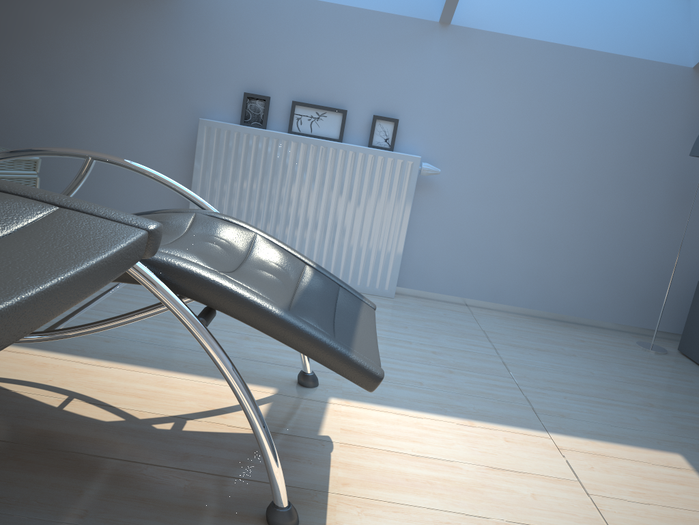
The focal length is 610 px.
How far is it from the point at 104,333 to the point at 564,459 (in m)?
1.65

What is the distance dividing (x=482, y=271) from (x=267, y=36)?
176 centimetres

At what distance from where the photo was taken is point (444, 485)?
5.31 feet

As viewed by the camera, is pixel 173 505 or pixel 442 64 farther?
pixel 442 64

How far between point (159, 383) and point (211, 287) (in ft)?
2.54

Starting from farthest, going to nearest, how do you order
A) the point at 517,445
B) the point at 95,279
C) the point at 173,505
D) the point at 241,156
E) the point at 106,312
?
the point at 241,156, the point at 106,312, the point at 517,445, the point at 173,505, the point at 95,279

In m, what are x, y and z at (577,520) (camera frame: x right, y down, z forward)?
(0.59, 0.67, 1.57)

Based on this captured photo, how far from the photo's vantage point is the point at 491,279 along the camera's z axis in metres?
3.51

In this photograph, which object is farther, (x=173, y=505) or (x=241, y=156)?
(x=241, y=156)

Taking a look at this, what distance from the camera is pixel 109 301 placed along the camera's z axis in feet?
8.43

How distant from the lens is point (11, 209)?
81 cm

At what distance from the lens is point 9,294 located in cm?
54

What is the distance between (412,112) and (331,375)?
1.71 meters

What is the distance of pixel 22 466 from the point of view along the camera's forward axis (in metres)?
1.40

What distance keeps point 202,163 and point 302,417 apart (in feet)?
6.05

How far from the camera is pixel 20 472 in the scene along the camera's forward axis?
137 cm

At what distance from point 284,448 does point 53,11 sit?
278 cm

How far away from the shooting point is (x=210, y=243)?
1.63 meters

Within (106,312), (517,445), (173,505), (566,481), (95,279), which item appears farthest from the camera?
(106,312)

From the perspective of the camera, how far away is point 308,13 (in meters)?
3.21

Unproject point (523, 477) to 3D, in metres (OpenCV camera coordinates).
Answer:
(0.50, 0.61, 1.73)

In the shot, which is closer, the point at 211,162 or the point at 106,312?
the point at 106,312

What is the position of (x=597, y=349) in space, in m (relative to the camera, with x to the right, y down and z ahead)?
(1.28, 0.45, 3.11)
